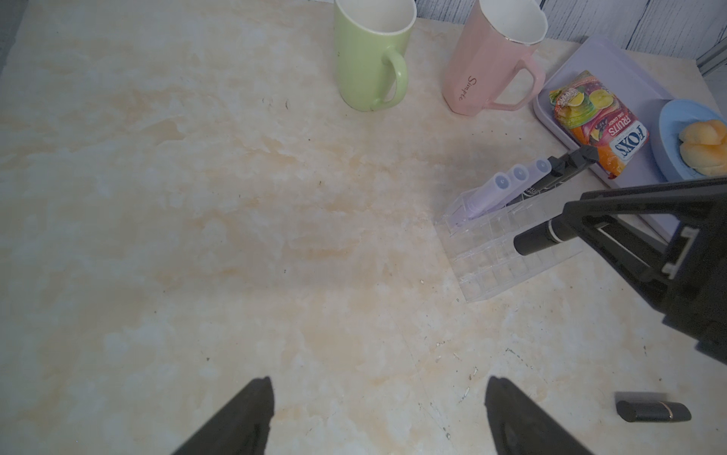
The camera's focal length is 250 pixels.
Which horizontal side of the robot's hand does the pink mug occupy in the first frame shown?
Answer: right
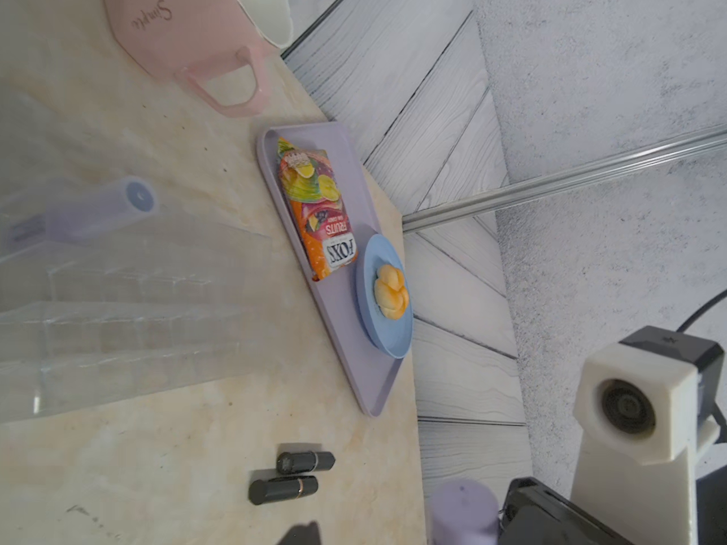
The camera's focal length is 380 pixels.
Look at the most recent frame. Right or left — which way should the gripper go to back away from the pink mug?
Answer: right
